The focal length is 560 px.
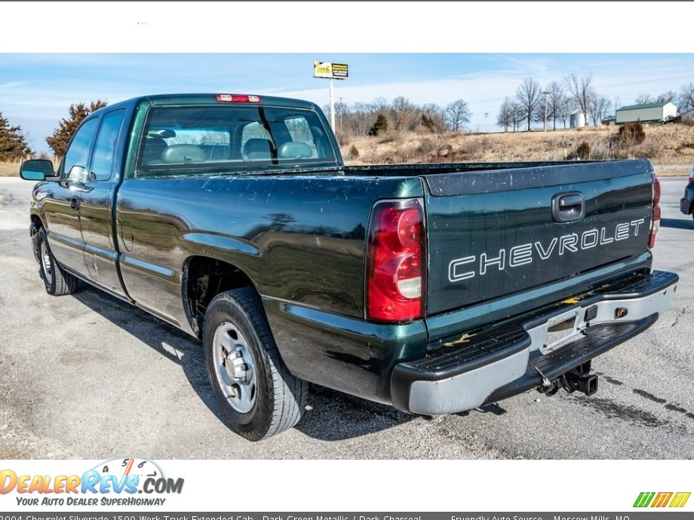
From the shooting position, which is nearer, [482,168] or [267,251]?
[267,251]

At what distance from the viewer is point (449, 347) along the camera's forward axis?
237 cm

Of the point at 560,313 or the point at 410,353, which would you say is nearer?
the point at 410,353

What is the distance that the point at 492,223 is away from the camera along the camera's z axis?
245cm

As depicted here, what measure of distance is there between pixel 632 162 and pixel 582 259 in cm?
78

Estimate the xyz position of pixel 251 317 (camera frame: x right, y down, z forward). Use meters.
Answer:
(-0.49, 0.30, 2.89)

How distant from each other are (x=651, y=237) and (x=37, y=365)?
14.8ft

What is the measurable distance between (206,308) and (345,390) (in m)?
1.45

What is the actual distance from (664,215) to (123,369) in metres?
11.0

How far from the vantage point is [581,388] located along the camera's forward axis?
9.99 ft

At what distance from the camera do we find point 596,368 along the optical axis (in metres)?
3.90

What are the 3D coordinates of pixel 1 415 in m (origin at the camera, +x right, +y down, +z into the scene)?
(-2.18, 0.98, 3.54)

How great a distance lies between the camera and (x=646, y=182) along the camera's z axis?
3.36 metres

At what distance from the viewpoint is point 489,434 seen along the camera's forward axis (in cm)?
308

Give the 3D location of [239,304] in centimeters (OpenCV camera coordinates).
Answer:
(-57, 23, 295)

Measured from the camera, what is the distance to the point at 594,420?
319 cm

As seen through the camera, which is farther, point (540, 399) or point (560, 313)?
point (540, 399)

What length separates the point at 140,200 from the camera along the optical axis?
378cm

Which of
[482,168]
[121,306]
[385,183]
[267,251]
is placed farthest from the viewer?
[121,306]

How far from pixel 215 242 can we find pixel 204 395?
48.4 inches

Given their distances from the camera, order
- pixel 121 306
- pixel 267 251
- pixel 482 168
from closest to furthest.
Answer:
1. pixel 267 251
2. pixel 482 168
3. pixel 121 306

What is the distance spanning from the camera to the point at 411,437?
312 centimetres

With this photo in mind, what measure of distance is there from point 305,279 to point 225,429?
51.7 inches
